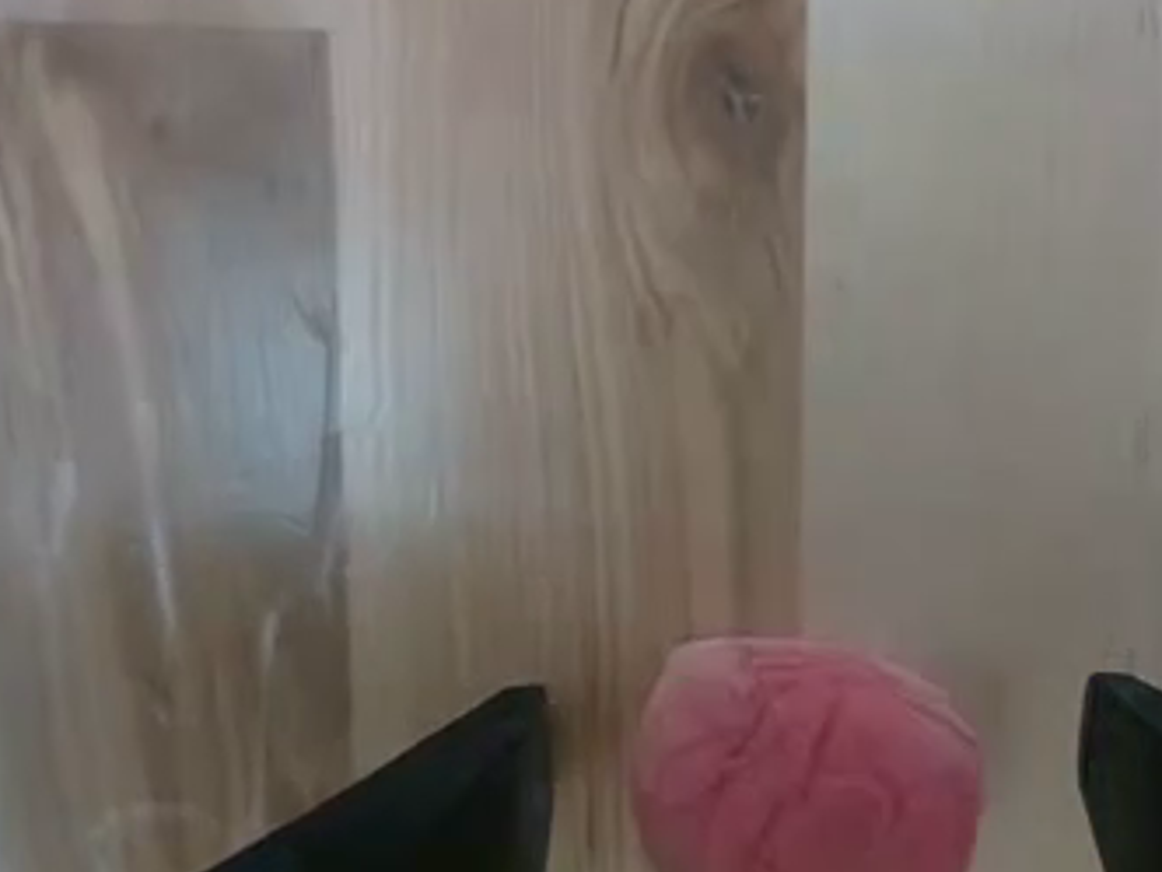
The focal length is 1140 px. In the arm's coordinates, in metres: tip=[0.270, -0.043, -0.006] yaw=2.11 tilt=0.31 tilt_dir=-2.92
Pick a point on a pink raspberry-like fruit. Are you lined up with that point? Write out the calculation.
Pink raspberry-like fruit: at (806, 796)
Going straight down, the gripper lands at: (812, 732)
Error right in the picture ≈ -0.003 m
Error up in the picture ≈ -0.002 m
Picture right, in the arm's axes = (cos(yaw), sin(yaw)) = (cos(2.11), sin(2.11)) = (-0.513, 0.858)
Picture up, in the arm's axes = (-sin(yaw), cos(yaw)) = (-0.858, -0.513)
Move = error right · picture right + error up · picture up = -0.003 · (-0.513, 0.858) + (-0.002) · (-0.858, -0.513) = (0.003, -0.002) m
Target = tip + move = (0.270, -0.043) + (0.003, -0.002) = (0.273, -0.045) m
Length of the move = √(0.003² + (-0.002)²) = 0.004 m
Lined up (within 0.02 m)? 0.004 < 0.02, so yes
